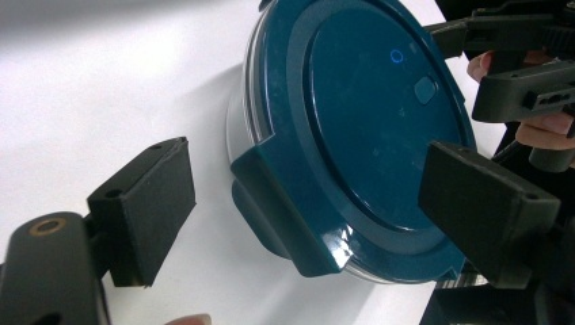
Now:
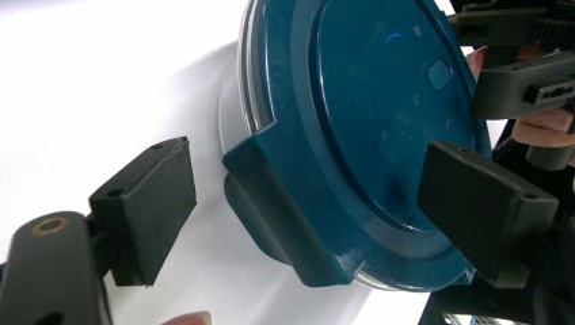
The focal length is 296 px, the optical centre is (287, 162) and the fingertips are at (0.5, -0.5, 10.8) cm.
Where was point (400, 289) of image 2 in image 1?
[390, 280]
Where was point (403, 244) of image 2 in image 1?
[391, 241]
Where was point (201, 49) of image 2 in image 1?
[210, 72]
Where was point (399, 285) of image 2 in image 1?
[388, 276]
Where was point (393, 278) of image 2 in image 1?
[381, 269]
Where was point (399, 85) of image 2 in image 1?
[386, 103]
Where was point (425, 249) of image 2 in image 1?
[412, 247]
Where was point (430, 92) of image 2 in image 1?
[416, 106]
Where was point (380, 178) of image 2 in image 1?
[369, 184]
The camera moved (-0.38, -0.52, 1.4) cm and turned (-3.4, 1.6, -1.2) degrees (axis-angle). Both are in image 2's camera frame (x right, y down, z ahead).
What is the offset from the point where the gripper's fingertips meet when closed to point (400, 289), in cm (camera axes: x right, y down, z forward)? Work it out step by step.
Same point in image 1: (390, 280)
Lens distortion: small
Without the rotation = (390, 280) rotated by (3.4, -1.6, 1.2) degrees = (376, 261)
Disparity in y = 261 - 289 = -28 px
Pixels from centre = 261 - 162 = 99 px
Depth = (focal length * move down - pixels from centre * move ahead) / disparity = (296 * (-0.52) - 99 * 1.4) / (-28) = (-153.92 - 138.6) / (-28) = -292.52 / (-28) = 10.4 cm
Right of the camera = (x - centre x) * depth / focal length = (400 - 287) * 10.4 / 296 = 4.0 cm
Down from the camera = (y - centre y) * depth / focal length = (289 - 162) * 10.4 / 296 = 4.5 cm
Offset = (right, down, depth) - fingertips = (4.0, 4.5, 10.4) - (0.5, -0.5, 10.8) = (3.5, 5.0, -0.4) cm
Between the fingers? no
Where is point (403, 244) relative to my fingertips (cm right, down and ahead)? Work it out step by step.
Same point in image 1: (391, 241)
Lens distortion: small
Without the rotation = (391, 241) rotated by (3.4, -1.6, 1.2) degrees = (379, 224)
Disparity in x = 379 - 403 = -24 px
Pixels from centre = 379 - 287 = 92 px
Depth = (focal length * move right - pixels from centre * move ahead) / disparity = (296 * (-0.38) - 92 * 1.4) / (-24) = (-112.48 - 128.8) / (-24) = -241.28 / (-24) = 10.1 cm
Right of the camera = (x - centre x) * depth / focal length = (403 - 287) * 10.1 / 296 = 4.0 cm
Down from the camera = (y - centre y) * depth / focal length = (244 - 162) * 10.1 / 296 = 2.8 cm
Offset = (right, down, depth) - fingertips = (4.0, 2.8, 10.1) - (0.5, -0.5, 10.8) = (3.5, 3.3, -0.7) cm
Between the fingers? no
